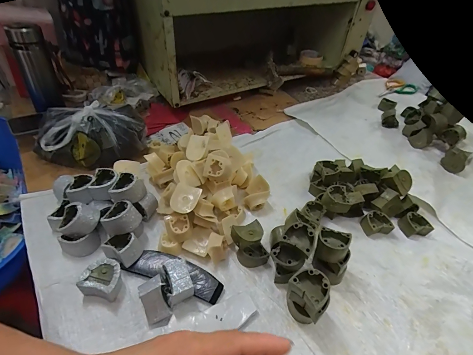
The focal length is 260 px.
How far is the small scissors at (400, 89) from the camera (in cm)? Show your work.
Edge pixels: (380, 94), (417, 90)
Physical span parallel to the image plane ≈ 13.6 cm
Span in pixels = √((417 - 380)² + (94 - 90)²) = 37 px
Distance from the camera = focal length × physical span / span in pixels = 260 × 13.6 / 37 = 95.6 cm
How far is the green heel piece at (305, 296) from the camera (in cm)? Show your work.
Edge pixels: (308, 268), (308, 323)
Physical span parallel to the image plane ≈ 7.3 cm
Span in pixels = 323 - 268 = 55 px
Distance from the camera = focal length × physical span / span in pixels = 260 × 7.3 / 55 = 34.5 cm
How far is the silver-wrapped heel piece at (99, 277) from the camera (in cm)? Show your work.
Edge pixels: (76, 283), (122, 282)
Physical span parallel to the image plane ≈ 6.5 cm
Span in pixels = √((122 - 76)² + (283 - 282)²) = 46 px
Distance from the camera = focal length × physical span / span in pixels = 260 × 6.5 / 46 = 36.7 cm
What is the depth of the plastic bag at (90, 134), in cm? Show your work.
Edge pixels: (38, 131), (146, 137)
Physical span parallel to the image plane ≈ 22.6 cm
Span in pixels = √((146 - 38)² + (137 - 131)²) = 108 px
Distance from the camera = focal length × physical span / span in pixels = 260 × 22.6 / 108 = 54.4 cm
